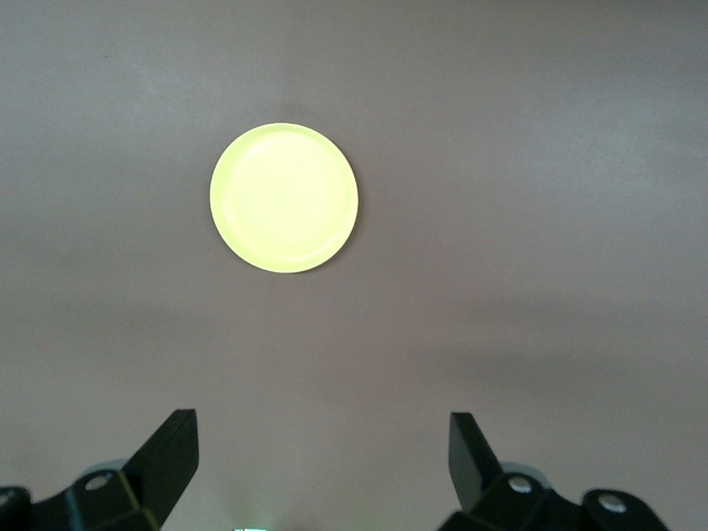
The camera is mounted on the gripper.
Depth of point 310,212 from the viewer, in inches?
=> 21.5in
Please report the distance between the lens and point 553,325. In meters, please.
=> 0.569m
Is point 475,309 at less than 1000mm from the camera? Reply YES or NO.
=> YES
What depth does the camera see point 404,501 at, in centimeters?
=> 62.9cm
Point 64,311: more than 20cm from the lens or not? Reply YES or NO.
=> YES
